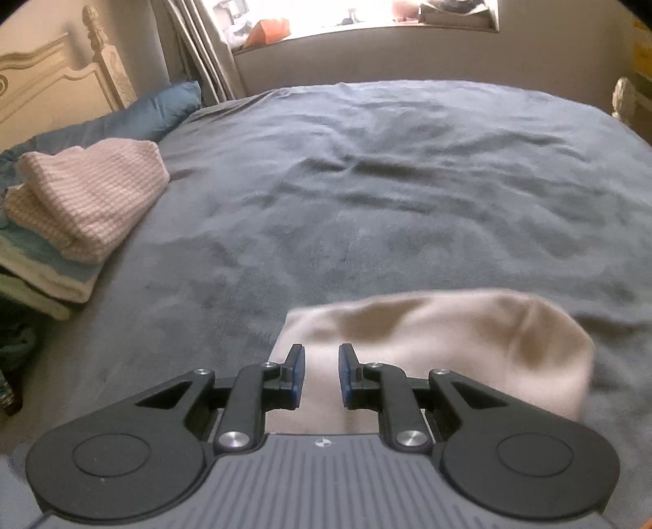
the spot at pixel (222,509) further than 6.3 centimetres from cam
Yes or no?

no

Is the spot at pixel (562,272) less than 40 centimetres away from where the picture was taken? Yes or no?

yes

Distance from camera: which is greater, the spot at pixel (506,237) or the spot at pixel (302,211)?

the spot at pixel (302,211)

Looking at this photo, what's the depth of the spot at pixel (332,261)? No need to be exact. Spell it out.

thirty-one centimetres

